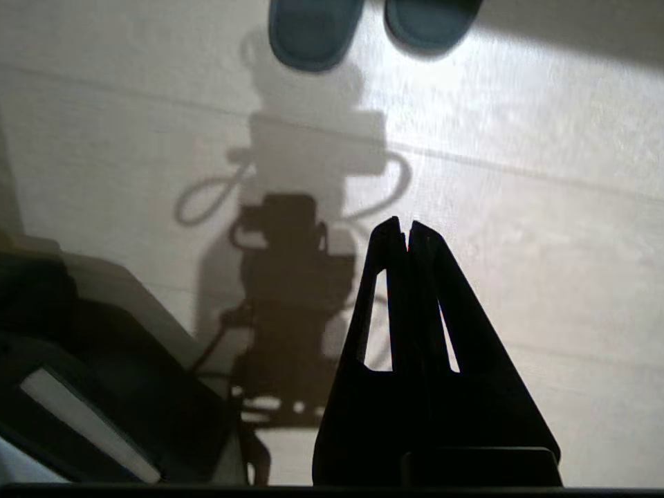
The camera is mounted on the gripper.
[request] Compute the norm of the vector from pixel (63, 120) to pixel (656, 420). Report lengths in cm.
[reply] 75.3cm
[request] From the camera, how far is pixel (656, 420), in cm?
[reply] 52.3cm
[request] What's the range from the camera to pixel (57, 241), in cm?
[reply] 49.7cm
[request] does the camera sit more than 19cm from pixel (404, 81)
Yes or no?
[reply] yes
